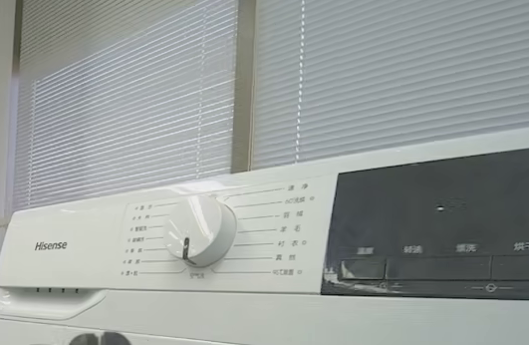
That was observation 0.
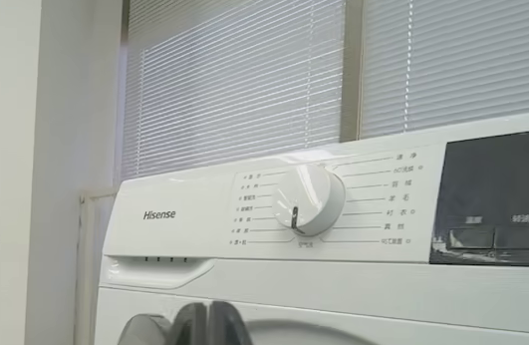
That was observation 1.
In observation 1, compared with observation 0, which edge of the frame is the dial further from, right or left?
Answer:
Left
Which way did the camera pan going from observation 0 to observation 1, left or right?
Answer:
Left
